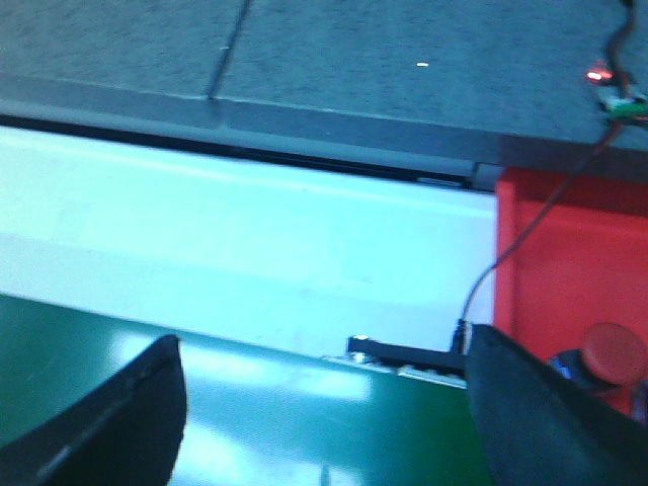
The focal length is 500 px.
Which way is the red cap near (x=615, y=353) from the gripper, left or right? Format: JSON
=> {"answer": "right"}
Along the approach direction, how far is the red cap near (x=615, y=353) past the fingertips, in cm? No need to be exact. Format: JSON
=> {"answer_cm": 17}
